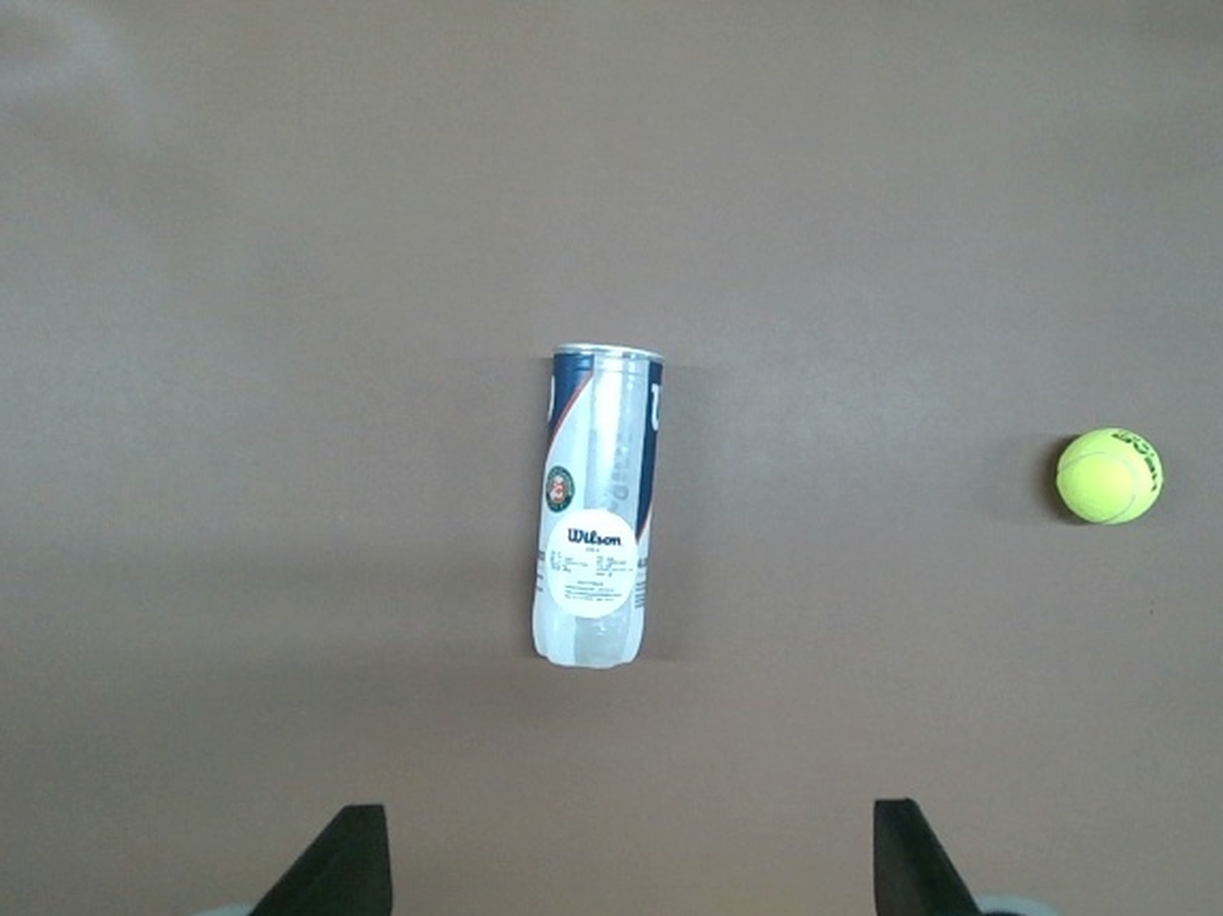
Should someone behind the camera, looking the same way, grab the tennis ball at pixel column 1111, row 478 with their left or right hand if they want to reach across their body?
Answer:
left
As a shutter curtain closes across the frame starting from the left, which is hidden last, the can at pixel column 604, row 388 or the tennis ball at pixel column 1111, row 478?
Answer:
the tennis ball
